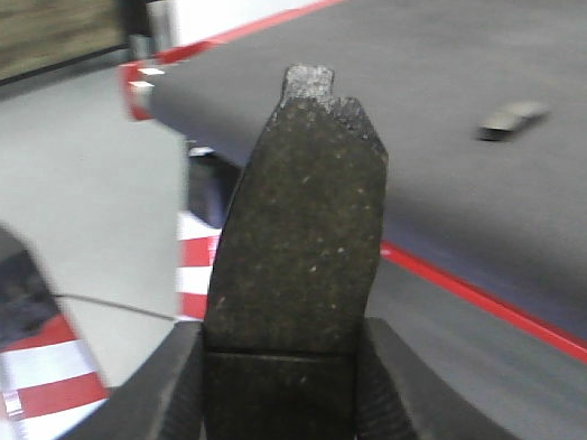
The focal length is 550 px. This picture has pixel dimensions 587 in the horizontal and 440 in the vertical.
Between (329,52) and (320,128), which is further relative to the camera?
(329,52)

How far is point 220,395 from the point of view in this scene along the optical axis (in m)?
0.122

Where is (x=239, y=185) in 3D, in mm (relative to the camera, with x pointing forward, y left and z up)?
(120, 12, 8)

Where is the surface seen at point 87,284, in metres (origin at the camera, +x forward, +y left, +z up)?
(1.692, 0.632, -0.200)

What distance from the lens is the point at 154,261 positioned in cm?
178.2

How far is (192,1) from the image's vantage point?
149.7 centimetres

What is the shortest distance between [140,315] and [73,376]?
70.2 cm

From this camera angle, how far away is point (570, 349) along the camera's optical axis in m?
0.507

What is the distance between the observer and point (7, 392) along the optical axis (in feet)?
2.668

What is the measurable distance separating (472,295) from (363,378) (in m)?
0.465

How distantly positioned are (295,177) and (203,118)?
2.307ft

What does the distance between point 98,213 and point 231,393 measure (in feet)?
6.570

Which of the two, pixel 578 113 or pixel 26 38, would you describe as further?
pixel 26 38

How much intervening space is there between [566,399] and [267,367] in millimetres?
1462

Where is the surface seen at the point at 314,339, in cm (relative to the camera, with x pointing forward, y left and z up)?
(12.0, -0.4, -2.6)

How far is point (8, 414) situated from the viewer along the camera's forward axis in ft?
2.723

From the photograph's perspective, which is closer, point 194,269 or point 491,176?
point 491,176

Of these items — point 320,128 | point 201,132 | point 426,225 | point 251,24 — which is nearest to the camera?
point 320,128

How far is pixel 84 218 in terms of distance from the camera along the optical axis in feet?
6.472

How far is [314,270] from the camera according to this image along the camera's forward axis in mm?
119

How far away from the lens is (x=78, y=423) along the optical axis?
0.261ft

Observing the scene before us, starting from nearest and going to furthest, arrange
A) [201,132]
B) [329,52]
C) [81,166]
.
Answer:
[201,132], [329,52], [81,166]

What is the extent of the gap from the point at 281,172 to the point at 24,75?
3041 mm
